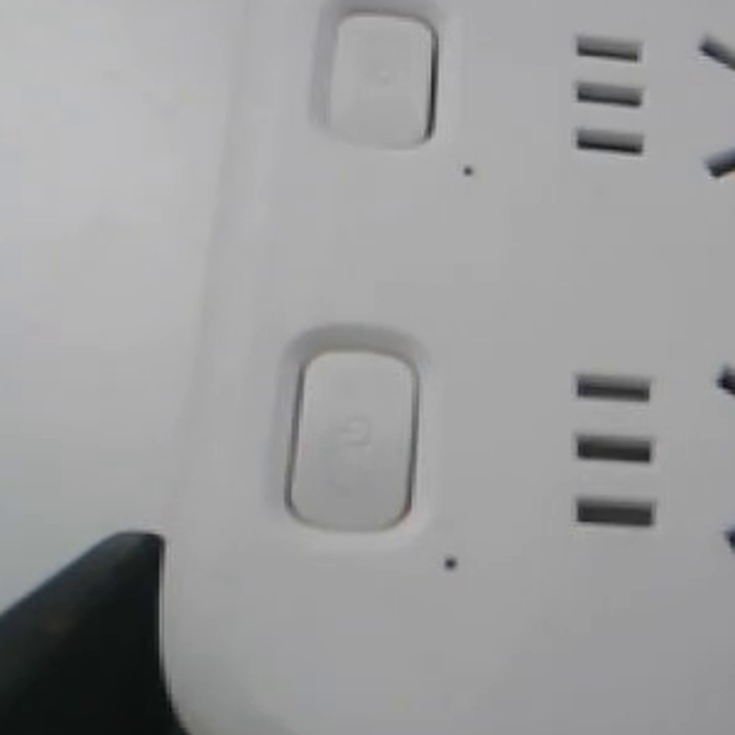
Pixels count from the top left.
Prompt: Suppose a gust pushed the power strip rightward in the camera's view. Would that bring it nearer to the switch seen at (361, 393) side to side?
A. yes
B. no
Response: B

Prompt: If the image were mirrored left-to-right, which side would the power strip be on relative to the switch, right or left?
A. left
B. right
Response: A

